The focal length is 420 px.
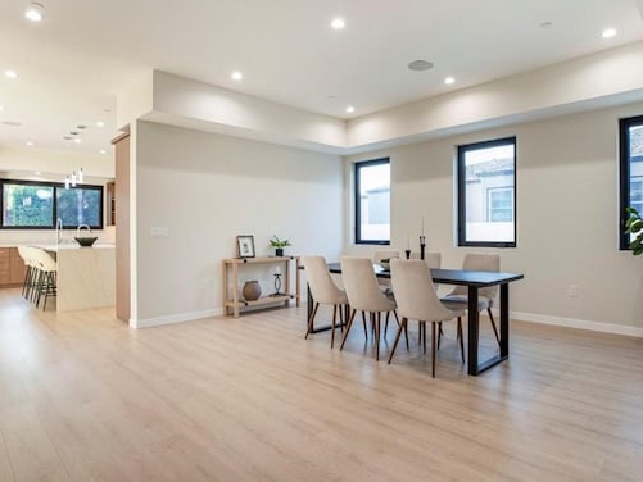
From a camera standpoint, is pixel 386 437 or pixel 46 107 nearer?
pixel 386 437

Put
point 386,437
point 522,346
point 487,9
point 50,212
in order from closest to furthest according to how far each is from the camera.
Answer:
point 386,437 < point 487,9 < point 522,346 < point 50,212

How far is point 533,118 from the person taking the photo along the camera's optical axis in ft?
17.0

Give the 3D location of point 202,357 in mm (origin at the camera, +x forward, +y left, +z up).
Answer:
(3951, 1110, -1082)

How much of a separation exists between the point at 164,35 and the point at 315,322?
3532mm

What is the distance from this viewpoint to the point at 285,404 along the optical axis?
2.84 m

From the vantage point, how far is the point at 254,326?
17.1 ft

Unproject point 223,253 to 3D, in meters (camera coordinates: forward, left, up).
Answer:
(6.03, 1.38, -0.17)

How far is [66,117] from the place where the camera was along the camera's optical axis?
6.58 m

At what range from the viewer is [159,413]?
272 centimetres

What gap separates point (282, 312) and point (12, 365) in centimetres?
322

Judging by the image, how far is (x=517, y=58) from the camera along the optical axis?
14.6 feet

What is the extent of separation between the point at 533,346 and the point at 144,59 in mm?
4960

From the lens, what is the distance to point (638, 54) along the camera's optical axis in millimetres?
4073

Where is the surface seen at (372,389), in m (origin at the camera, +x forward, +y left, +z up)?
(3.13, -0.38, -1.10)

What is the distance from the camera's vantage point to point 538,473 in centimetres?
200

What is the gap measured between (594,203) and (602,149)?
2.00 feet

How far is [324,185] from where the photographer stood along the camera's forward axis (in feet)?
24.3

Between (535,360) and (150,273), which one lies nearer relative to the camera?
(535,360)

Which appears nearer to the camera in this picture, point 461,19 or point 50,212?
point 461,19

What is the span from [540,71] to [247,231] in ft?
14.0

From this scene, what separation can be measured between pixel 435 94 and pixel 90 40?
4043mm

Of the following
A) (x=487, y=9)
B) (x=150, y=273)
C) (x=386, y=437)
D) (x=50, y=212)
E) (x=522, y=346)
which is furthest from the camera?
(x=50, y=212)
